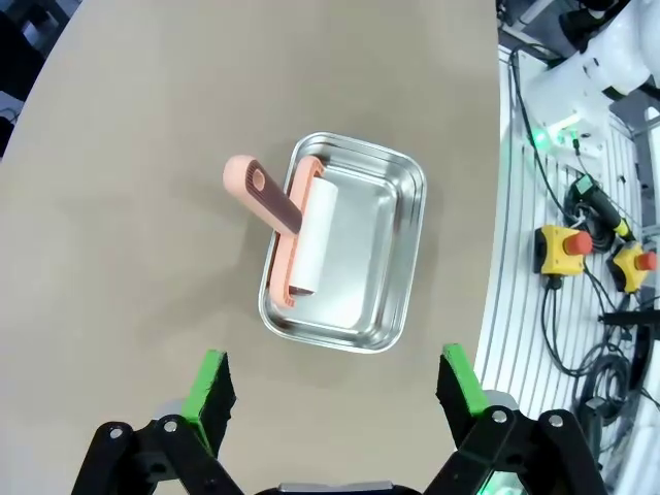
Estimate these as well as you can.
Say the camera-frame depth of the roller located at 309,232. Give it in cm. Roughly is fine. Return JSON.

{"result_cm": 32}

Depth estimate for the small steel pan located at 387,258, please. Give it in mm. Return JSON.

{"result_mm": 372}

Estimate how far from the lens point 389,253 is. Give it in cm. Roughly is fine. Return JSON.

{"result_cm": 37}

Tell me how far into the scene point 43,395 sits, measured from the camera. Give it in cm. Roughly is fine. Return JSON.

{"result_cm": 29}

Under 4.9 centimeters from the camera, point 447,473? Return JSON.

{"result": false}

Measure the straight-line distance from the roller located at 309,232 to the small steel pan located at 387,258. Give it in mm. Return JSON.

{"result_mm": 96}

